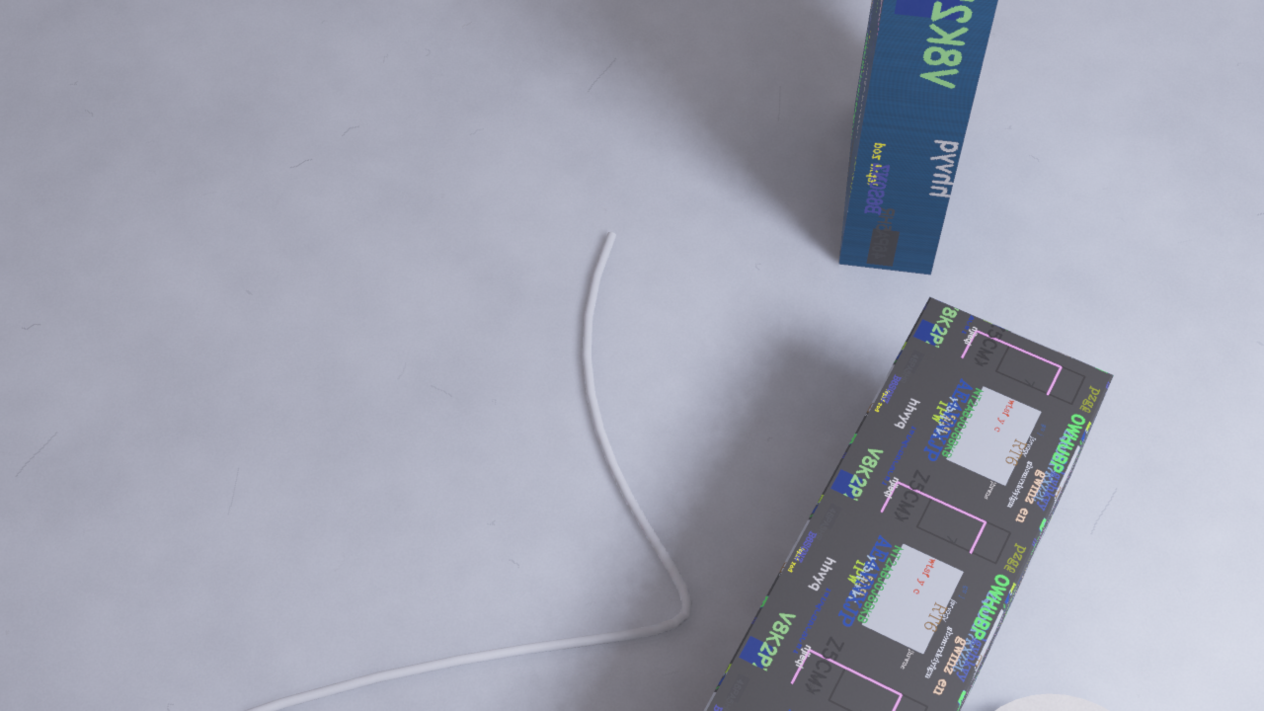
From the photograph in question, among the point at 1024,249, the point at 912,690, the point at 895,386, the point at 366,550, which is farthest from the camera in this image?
the point at 1024,249

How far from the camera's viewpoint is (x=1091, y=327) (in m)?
0.690

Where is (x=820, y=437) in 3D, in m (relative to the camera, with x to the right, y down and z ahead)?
(0.068, 0.030, 0.664)

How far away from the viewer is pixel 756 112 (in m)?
0.746

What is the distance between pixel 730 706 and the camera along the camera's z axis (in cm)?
53.6

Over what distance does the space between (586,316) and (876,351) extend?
0.109m

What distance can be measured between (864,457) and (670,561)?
0.089 metres

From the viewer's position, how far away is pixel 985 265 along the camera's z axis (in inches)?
27.78

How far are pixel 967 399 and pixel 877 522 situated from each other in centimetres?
5.5

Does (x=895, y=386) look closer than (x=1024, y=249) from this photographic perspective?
Yes

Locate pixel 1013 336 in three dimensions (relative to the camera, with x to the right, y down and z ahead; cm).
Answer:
(12.5, -0.6, 60.5)

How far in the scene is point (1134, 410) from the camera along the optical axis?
0.671 metres

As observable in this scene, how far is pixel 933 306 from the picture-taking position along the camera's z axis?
611 millimetres

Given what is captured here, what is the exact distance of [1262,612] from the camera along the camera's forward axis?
628mm

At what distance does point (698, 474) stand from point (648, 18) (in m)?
0.218

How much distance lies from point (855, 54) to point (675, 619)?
267mm

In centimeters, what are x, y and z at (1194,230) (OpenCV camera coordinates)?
(21.8, -4.8, 71.5)

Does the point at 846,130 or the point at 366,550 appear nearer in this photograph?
the point at 366,550

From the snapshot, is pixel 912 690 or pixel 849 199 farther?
pixel 849 199

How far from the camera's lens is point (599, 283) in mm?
700

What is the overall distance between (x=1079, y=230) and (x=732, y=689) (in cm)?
27.0

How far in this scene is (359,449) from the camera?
2.169ft

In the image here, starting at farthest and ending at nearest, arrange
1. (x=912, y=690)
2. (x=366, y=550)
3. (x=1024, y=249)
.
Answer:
(x=1024, y=249) > (x=366, y=550) > (x=912, y=690)
